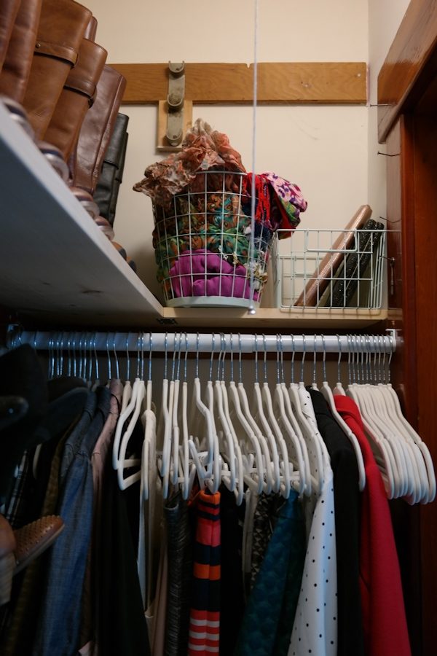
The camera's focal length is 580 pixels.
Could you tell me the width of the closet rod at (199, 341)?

2.9 cm

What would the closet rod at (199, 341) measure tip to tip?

77.1 cm

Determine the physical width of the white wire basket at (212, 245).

26.7 cm

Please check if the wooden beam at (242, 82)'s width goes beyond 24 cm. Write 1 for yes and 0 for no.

0

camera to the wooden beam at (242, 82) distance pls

149.7 cm

